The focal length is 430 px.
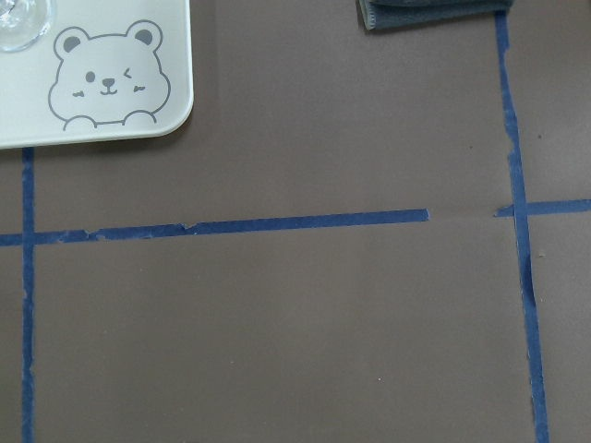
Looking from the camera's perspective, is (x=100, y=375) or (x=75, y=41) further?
(x=75, y=41)

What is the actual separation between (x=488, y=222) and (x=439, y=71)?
130 mm

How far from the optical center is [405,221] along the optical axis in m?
0.340

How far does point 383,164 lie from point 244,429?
0.771ft

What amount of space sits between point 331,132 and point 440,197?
0.103 m

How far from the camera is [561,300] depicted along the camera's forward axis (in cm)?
32.9

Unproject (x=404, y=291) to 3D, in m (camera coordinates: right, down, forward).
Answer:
(0.084, 0.056, 0.335)

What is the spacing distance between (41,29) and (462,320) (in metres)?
0.424

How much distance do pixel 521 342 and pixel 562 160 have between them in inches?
5.83

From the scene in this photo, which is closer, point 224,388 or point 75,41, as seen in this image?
point 224,388

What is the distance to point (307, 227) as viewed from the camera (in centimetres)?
34.3

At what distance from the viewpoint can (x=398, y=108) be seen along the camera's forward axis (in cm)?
34.9

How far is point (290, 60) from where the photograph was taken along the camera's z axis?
356 mm

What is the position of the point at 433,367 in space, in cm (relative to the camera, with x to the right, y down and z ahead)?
(10.5, 11.4, 32.8)

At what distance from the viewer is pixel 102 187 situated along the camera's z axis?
35.1 cm

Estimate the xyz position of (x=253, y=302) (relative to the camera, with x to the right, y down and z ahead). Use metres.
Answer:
(-0.034, 0.065, 0.338)

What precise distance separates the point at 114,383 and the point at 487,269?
307mm

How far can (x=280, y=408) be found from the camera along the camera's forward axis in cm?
33.0

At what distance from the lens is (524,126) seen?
343 mm

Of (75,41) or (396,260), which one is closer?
(396,260)

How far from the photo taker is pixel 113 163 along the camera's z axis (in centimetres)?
35.3
